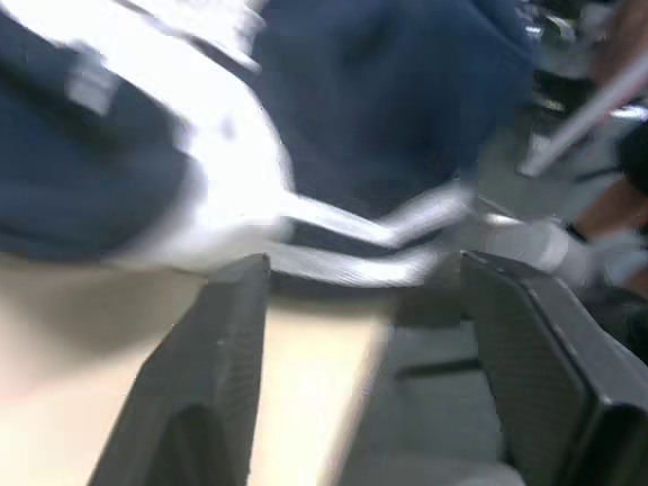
Looking through the camera, the surface at (305, 299) is about 16.6 cm away.
Looking through the camera, the surface at (372, 290) is about 17.0 cm away.
Looking through the camera, the surface at (519, 294) is about 7.6 cm away.
Looking through the camera, the surface at (231, 371) is about 6.6 cm away.
Looking through the camera, the surface at (246, 50) is about 19.8 cm away.
Looking through the camera, the surface at (377, 228) is about 17.3 cm away.
The z-distance from the camera to the surface at (203, 331) is 6.9 cm.
